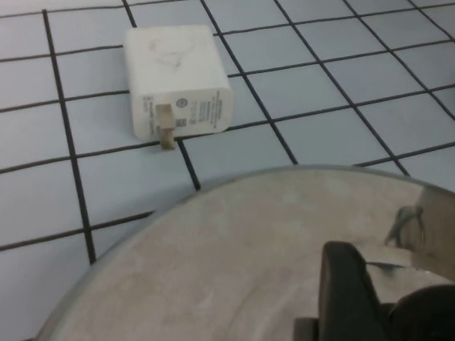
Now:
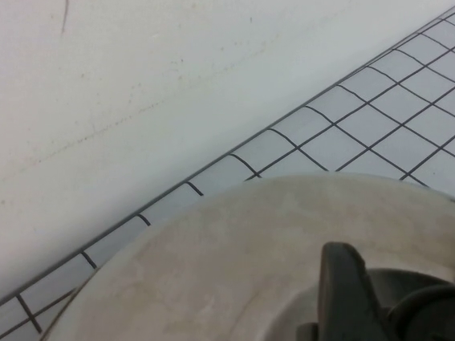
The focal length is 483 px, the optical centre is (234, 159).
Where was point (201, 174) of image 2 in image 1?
out of view
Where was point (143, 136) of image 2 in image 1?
out of view
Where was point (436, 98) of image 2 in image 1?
out of view
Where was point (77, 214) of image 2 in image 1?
out of view
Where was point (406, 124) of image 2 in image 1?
out of view
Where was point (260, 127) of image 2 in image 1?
out of view
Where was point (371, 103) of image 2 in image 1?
out of view
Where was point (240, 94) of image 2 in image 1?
out of view
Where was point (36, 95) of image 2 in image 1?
out of view
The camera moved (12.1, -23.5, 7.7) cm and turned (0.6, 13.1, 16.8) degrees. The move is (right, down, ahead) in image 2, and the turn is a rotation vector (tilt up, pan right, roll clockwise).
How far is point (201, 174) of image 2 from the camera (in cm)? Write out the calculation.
In image 1: out of view, so can't triangulate
Depth ≈ 40.1 cm
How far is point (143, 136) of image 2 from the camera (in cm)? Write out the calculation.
In image 1: out of view, so can't triangulate
Depth ≈ 34.0 cm
